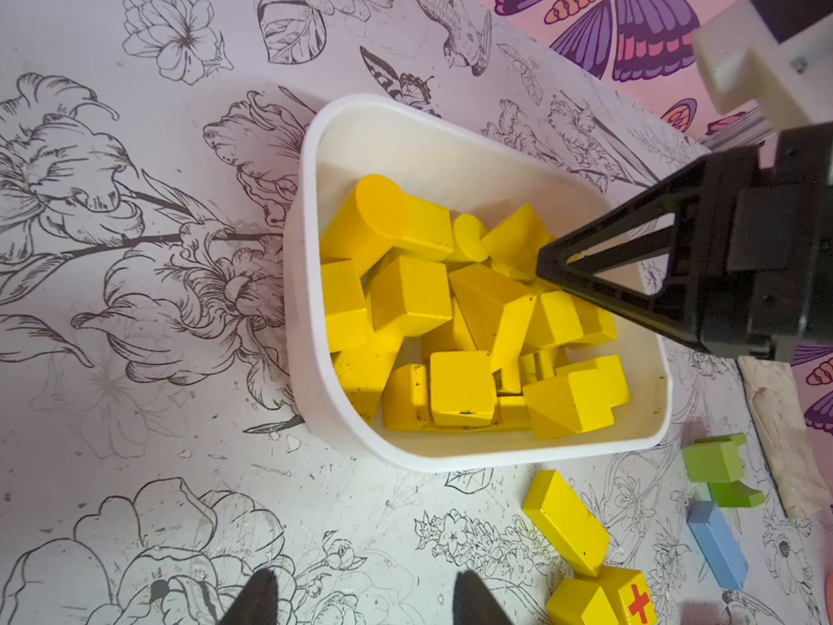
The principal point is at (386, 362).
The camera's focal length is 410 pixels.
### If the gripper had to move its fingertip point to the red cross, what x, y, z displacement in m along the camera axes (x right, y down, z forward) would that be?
(0.166, 0.089, 0.157)

